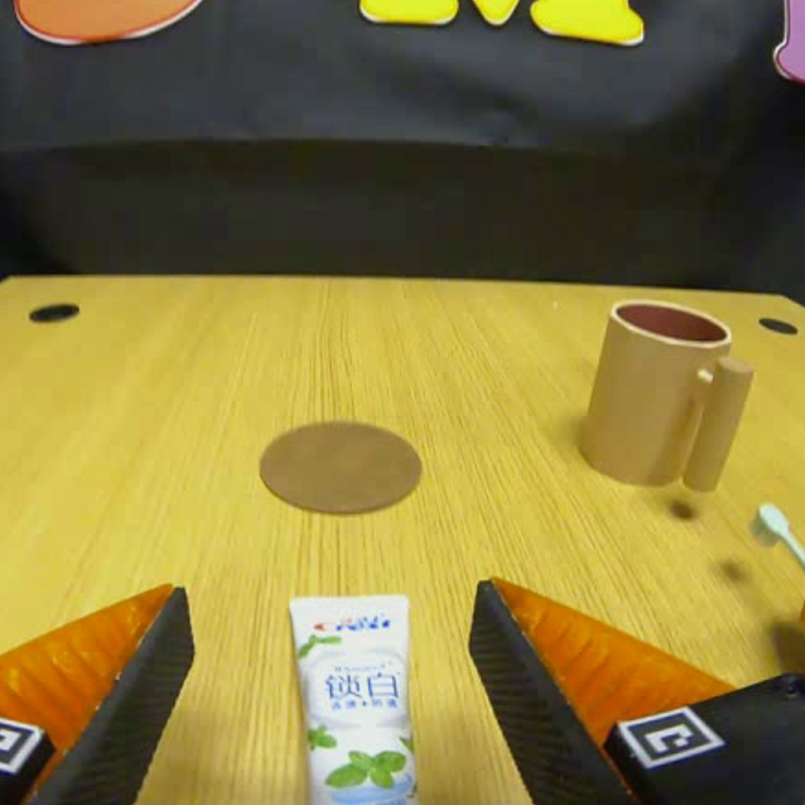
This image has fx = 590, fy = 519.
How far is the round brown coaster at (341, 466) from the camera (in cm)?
32.8
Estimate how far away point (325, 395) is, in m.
0.406
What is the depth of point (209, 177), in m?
0.604
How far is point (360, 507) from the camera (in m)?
0.286
